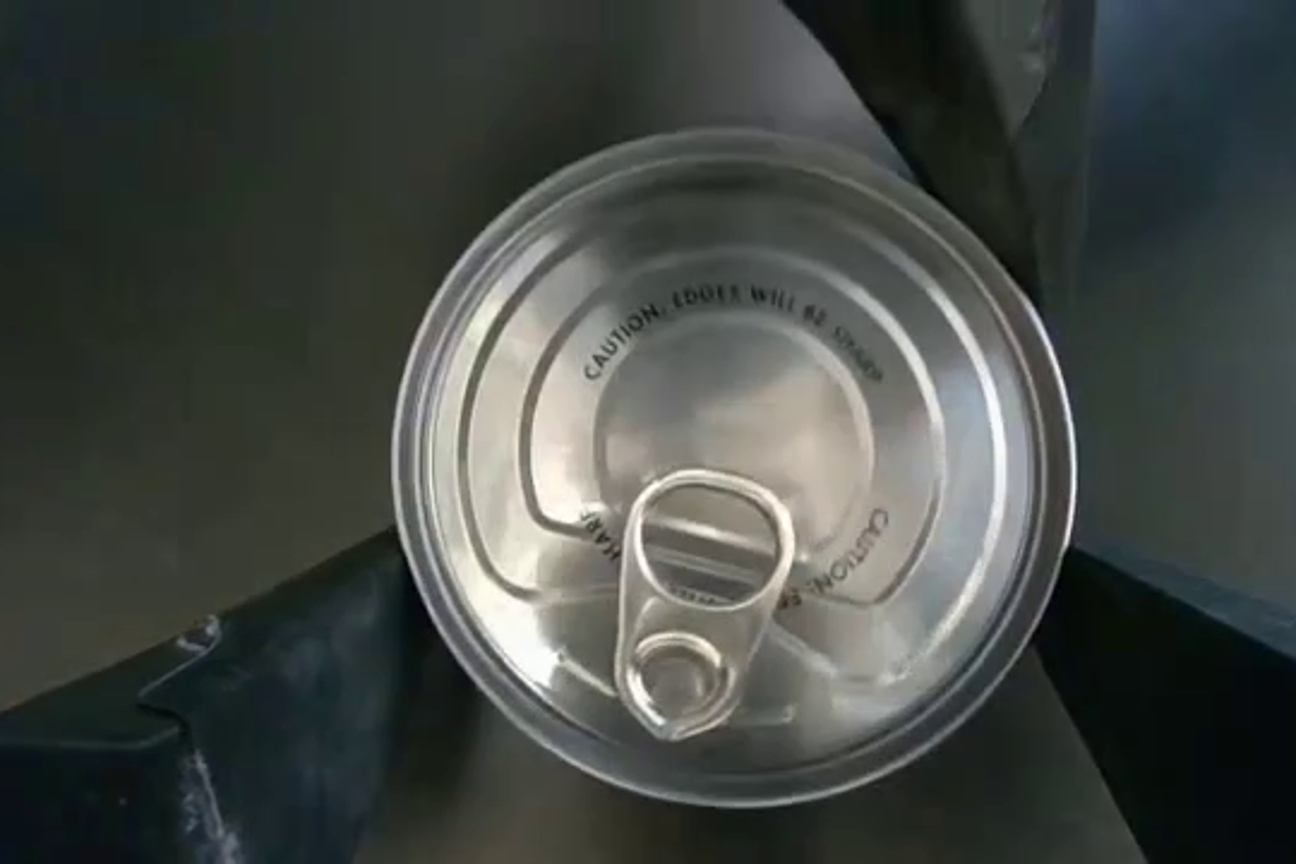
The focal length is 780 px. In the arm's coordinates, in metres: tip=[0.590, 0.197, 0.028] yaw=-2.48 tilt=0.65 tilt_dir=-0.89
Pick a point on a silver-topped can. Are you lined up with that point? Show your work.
Silver-topped can: at (735, 457)
Where the gripper would land if lowered vertically: (748, 565)
Gap right in the image: about -0.002 m
Gap up in the image: about 0.012 m
Image right, in the arm's axes = (cos(yaw), sin(yaw)) = (cos(-2.48), sin(-2.48)) = (-0.789, -0.614)
Image up, in the arm's axes = (-sin(yaw), cos(yaw)) = (0.614, -0.789)
Move = gap right * image right + gap up * image up = -0.002 * (-0.789, -0.614) + 0.012 * (0.614, -0.789) = (0.009, -0.008) m
New position = tip + move = (0.590, 0.197) + (0.009, -0.008) = (0.599, 0.189) m
Length of the move = sqrt(0.009^2 + (-0.008)^2) = 0.012 m
Lined up (within 0.02 m)? 0.012 < 0.02, so yes
